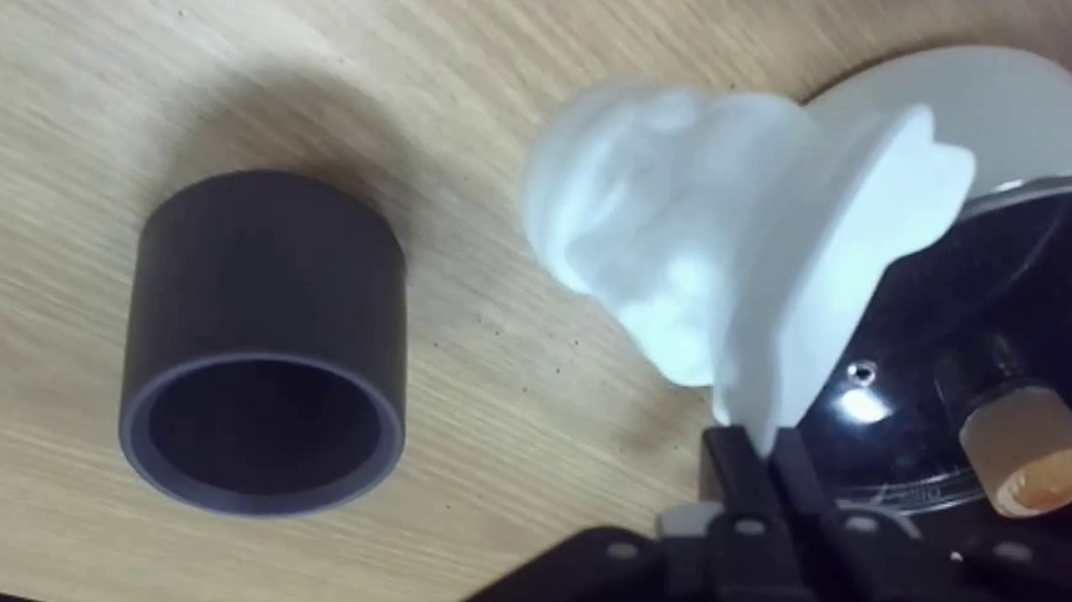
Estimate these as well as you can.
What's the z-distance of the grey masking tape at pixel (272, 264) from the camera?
Roughly 281 mm from the viewpoint.

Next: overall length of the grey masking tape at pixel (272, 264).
I make the grey masking tape at pixel (272, 264) about 118 mm.

